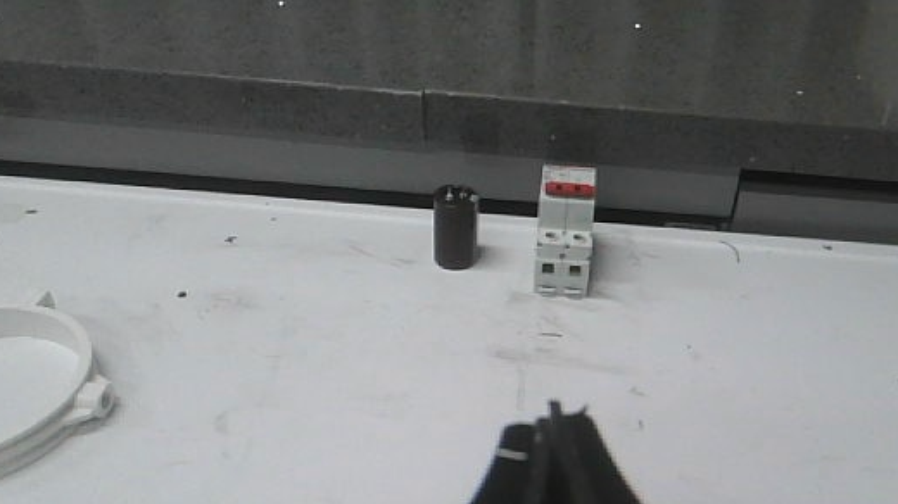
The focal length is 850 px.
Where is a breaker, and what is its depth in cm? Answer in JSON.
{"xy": [567, 194], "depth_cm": 52.8}
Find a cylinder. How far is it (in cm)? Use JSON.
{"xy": [456, 202], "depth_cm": 54.9}
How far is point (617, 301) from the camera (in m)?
0.56
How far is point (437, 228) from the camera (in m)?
0.56
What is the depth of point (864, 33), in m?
0.72
